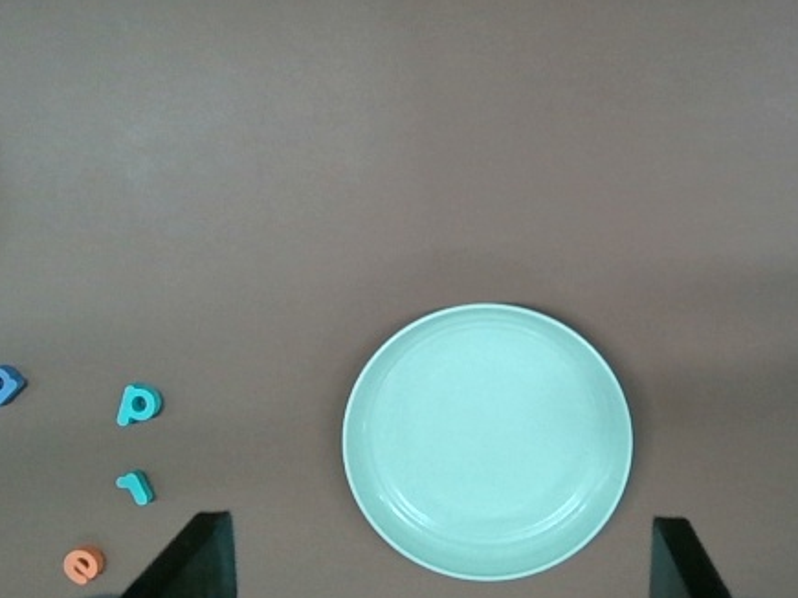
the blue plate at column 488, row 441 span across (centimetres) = 19.8
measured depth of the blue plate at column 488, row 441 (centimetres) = 50.7
